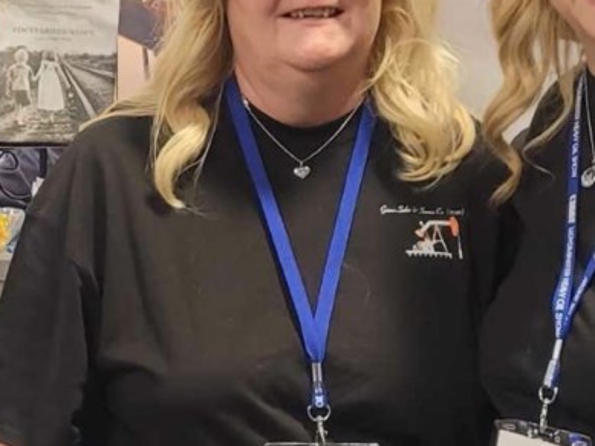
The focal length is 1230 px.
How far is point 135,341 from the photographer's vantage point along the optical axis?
61.0 inches

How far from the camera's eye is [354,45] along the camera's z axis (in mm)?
1623

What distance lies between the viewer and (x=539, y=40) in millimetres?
1640

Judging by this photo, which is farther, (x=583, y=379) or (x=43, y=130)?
(x=43, y=130)

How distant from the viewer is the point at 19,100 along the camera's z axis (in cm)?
254

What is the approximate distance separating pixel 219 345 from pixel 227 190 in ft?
0.69

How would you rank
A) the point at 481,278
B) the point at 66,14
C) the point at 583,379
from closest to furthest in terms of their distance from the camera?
the point at 583,379 → the point at 481,278 → the point at 66,14

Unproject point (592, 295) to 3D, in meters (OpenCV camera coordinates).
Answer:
(0.33, 0.08, 1.38)

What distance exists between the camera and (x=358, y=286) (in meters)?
1.56

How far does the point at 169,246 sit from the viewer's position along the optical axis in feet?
5.18

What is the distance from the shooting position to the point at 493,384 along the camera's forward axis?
149 centimetres

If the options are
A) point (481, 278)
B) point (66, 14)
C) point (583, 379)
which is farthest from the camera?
point (66, 14)

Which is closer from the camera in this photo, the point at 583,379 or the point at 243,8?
the point at 583,379

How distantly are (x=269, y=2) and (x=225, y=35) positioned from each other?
0.50 ft

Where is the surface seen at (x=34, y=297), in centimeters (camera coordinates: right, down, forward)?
(-33, 9, 159)

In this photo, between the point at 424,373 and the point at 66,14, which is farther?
the point at 66,14

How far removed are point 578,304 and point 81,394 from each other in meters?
0.63

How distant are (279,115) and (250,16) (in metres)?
0.14

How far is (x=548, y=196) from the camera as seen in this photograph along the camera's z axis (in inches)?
59.6

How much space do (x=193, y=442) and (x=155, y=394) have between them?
2.9 inches

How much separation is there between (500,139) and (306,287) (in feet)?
1.14

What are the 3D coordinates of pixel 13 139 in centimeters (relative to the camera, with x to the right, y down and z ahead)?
(-57, -17, 253)

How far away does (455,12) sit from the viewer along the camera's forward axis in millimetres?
2612
